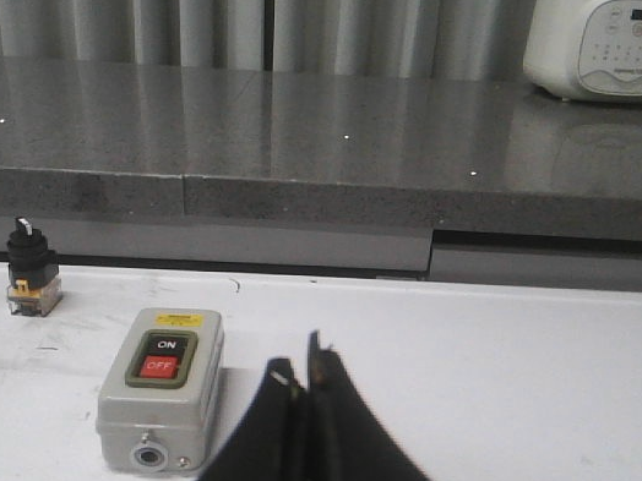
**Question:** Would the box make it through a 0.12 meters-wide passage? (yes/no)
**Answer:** Yes.

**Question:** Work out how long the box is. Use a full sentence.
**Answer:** The actual length of the box is close to 0.105 meters.

